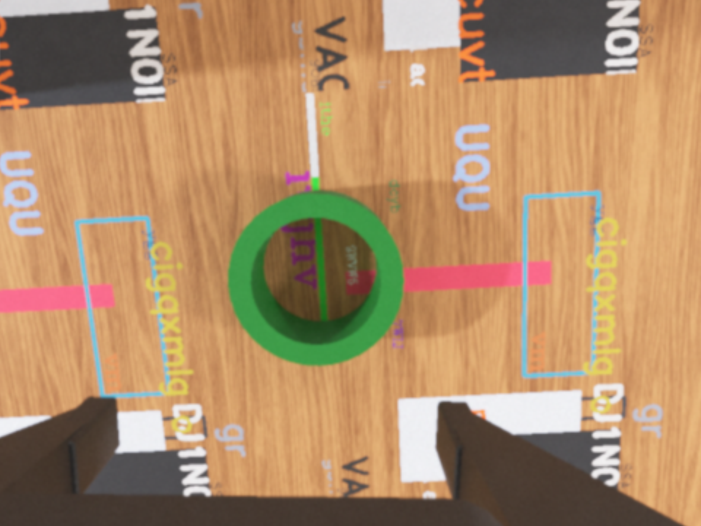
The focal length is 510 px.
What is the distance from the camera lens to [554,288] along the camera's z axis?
13.68 inches

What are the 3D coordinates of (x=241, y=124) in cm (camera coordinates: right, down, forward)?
(-7.0, -8.9, 32.6)

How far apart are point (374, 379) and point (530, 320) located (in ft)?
0.377

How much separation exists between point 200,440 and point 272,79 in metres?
0.255

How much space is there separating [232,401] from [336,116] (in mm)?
209

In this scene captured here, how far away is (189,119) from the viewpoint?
325mm

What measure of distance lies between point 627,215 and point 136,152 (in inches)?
12.76

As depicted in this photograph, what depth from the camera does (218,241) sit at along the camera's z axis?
0.340m

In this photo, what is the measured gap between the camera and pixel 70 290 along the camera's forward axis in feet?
1.133

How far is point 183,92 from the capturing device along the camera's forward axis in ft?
1.057

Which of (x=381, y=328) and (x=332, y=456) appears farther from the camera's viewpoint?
(x=332, y=456)

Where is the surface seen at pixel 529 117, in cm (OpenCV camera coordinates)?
(11.4, -9.3, 32.7)

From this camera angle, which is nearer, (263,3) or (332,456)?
(263,3)

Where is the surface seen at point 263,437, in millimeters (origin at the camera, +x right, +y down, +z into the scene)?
(-63, 126, 366)

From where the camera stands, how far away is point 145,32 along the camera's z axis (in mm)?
315

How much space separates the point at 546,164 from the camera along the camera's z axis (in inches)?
13.08

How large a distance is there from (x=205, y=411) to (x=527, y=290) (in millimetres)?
241

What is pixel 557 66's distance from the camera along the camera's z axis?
0.321 metres

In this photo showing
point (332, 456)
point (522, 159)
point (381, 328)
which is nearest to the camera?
point (381, 328)

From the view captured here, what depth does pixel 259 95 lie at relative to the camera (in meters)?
0.323

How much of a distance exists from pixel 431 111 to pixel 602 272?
158 mm

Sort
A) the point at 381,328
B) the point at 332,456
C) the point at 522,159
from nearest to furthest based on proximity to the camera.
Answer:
1. the point at 381,328
2. the point at 522,159
3. the point at 332,456
